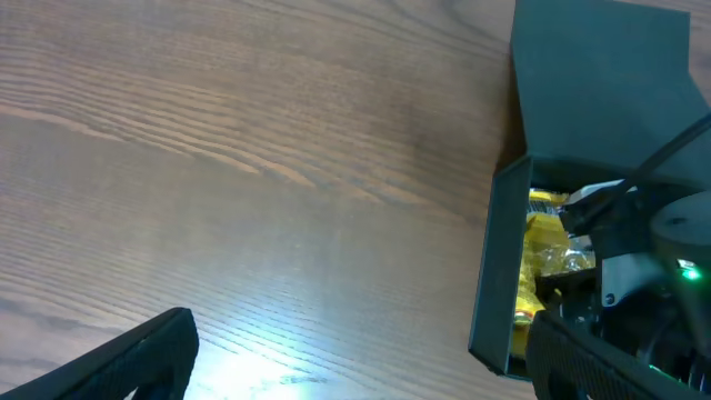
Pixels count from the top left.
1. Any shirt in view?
no
2. For this image, is the surface at (482, 297) less than 49 centimetres away from the camera?
yes
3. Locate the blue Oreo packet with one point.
no blue Oreo packet in view
